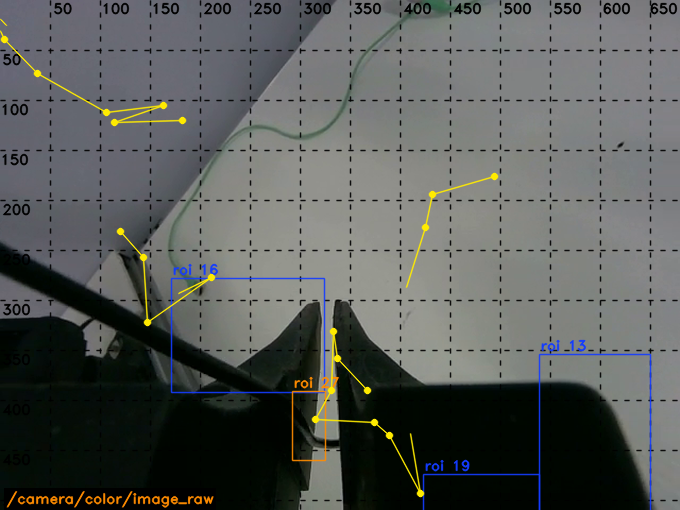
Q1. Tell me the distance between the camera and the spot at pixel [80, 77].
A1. Roughly 546 mm.

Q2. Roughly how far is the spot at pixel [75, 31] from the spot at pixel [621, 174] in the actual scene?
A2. Close to 620 mm.

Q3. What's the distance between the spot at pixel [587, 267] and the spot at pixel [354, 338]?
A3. Around 219 mm, point to point.

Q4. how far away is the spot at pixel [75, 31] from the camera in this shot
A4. That's 522 mm.

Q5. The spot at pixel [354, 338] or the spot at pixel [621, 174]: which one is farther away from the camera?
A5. The farther one is the spot at pixel [621, 174].

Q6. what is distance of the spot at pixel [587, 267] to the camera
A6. Approximately 264 mm.

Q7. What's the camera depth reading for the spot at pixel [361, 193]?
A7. 409 mm or so.

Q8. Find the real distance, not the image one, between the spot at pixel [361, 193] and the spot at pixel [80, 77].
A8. I get 426 mm.

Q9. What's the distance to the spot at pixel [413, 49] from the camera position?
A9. It's 459 mm away.

